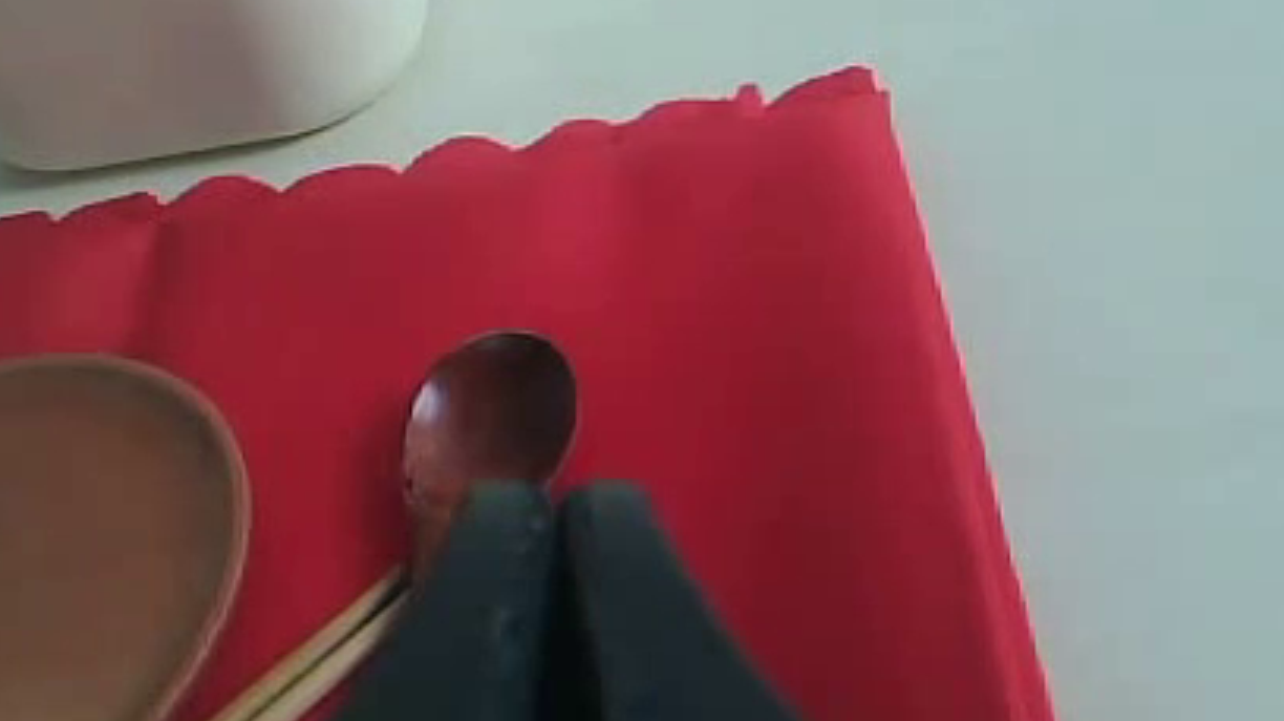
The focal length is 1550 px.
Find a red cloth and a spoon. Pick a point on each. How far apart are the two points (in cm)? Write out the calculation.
Red cloth: pixel (722, 256), depth ≈ 39.0 cm
Spoon: pixel (498, 401), depth ≈ 35.9 cm
Gap across the image ≈ 6.4 cm
Depth gap = 39.0 - 35.9 = 3.1 cm
Straight-line distance = √(gap across the image² + depth gap²) = √(6.4² + 3.1²) = 7.1 cm
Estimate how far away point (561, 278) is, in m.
0.398
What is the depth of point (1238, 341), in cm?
34.3
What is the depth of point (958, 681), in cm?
28.3
